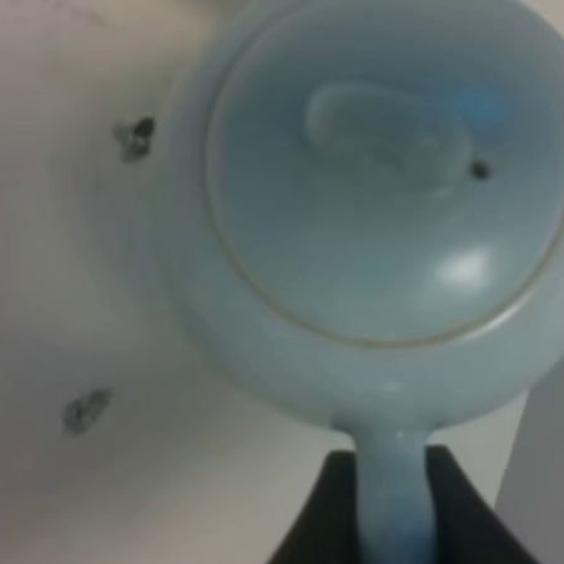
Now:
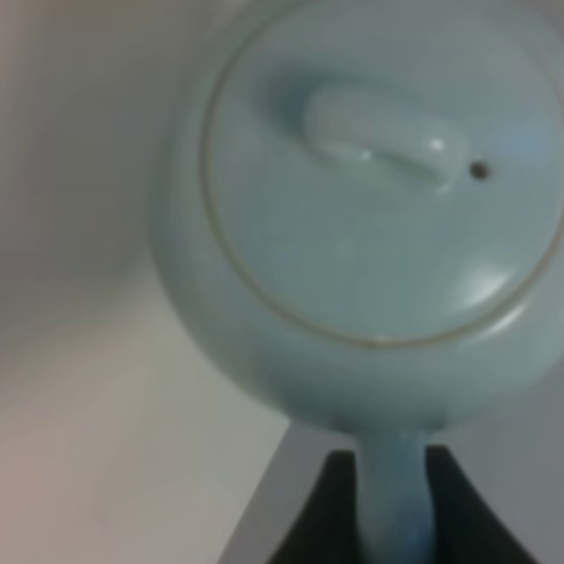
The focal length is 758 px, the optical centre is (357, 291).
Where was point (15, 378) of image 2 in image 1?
[230, 497]
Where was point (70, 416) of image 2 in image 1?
[279, 525]
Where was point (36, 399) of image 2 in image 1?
[250, 513]
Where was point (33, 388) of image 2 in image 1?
[245, 504]
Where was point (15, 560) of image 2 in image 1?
out of view
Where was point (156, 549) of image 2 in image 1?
out of view
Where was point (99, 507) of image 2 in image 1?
out of view
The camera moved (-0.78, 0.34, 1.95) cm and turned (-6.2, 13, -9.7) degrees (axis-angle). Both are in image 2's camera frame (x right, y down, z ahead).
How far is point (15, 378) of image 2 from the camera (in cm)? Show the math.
Same point in image 1: (230, 497)
Lens distortion: small
Without the rotation = (230, 497) rotated by (6.2, -13, 9.7) degrees = (20, 382)
Disparity in x = 20 − 15 = 5 px, too small to triangulate
Estimated depth ≈ 19.8 cm
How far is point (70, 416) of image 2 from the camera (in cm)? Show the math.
Same point in image 1: (279, 525)
Lens distortion: small
Without the rotation = (279, 525) rotated by (6.2, -13, 9.7) degrees = (70, 417)
Disparity in y = 417 − 416 = 1 px, too small to triangulate
Estimated depth ≈ 22.1 cm
